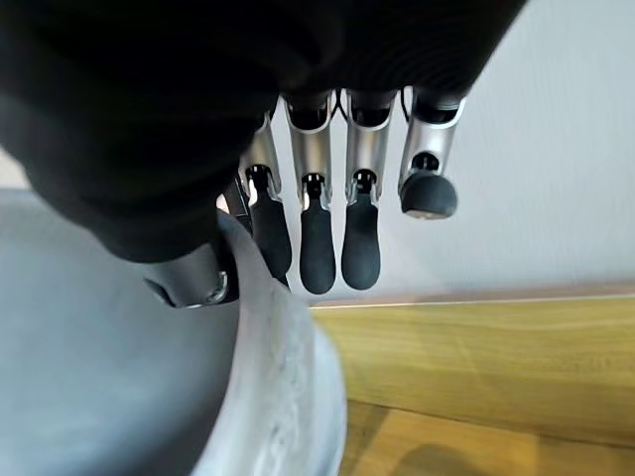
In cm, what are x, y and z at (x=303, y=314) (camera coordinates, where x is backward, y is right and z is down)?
(-9.7, 0.0, 1.9)

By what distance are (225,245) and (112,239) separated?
0.030 meters

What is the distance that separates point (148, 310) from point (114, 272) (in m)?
0.029

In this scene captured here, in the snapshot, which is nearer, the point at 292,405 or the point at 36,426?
the point at 292,405

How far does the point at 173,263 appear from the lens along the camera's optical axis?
3.04 inches

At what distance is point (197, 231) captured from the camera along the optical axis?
0.232 feet

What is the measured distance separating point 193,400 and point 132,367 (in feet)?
0.128

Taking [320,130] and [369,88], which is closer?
[369,88]

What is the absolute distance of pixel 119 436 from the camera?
140 mm

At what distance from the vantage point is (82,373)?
156 millimetres

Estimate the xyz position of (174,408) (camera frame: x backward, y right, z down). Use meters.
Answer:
(-0.142, -0.058, 0.070)

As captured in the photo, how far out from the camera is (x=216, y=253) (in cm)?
8.4

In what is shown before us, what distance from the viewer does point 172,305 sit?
0.089 m

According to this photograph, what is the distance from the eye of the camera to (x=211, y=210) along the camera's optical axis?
67 millimetres

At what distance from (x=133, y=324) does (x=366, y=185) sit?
0.134m

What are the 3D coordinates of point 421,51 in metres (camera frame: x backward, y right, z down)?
(-0.057, 0.022, -0.037)

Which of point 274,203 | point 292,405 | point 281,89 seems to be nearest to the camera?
point 281,89

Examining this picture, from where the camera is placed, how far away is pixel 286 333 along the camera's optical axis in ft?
0.287

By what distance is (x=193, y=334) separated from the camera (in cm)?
14.6

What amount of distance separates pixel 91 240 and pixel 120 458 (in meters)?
0.100

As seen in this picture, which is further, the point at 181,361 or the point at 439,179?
the point at 181,361

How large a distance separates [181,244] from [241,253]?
2.0cm

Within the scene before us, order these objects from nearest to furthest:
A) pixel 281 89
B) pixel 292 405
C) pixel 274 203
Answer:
pixel 281 89, pixel 292 405, pixel 274 203
